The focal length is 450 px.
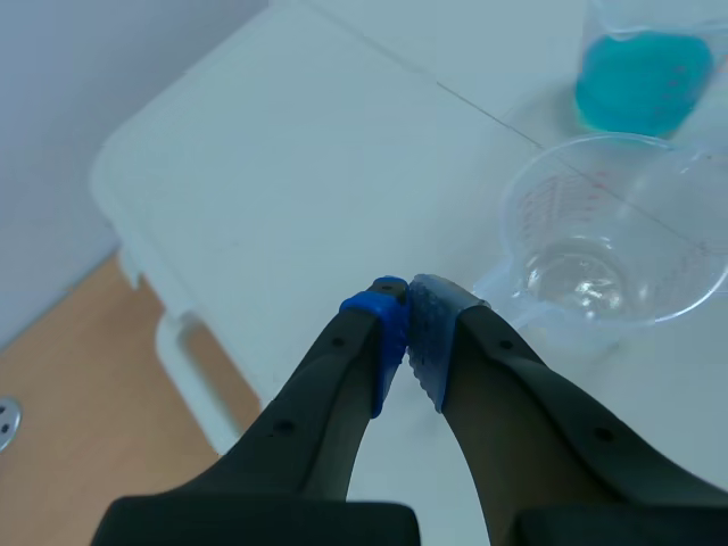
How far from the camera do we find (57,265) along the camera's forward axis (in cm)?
61.8

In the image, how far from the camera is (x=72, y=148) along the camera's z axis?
1.766 feet

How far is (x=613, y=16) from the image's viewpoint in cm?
29.4

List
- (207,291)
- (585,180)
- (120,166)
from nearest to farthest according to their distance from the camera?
(585,180), (207,291), (120,166)

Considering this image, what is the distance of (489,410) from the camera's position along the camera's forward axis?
8.5cm

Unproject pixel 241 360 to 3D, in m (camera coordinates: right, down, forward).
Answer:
(-0.083, 0.052, 0.295)

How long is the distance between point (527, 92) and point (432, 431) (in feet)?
0.822

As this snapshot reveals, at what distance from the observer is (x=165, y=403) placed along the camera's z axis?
21.81 inches

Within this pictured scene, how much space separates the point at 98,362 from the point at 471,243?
543 millimetres

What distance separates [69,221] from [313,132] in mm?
423

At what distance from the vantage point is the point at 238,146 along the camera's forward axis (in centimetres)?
37.7

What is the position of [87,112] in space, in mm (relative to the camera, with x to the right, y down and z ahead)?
(-334, -203, 526)

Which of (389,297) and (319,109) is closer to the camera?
(389,297)

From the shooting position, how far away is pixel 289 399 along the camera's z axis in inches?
2.87

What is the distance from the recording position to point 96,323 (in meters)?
0.622

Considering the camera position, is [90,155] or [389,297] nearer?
[389,297]

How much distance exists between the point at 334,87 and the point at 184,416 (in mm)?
417

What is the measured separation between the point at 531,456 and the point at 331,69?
384 millimetres

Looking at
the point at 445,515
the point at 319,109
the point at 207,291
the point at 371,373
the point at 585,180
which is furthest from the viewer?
the point at 319,109

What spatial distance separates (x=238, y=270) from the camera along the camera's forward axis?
0.327m

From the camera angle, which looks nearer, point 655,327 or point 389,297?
point 389,297

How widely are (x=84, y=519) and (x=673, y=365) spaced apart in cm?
61.2

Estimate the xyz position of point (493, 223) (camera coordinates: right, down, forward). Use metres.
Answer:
(0.082, -0.038, 0.293)
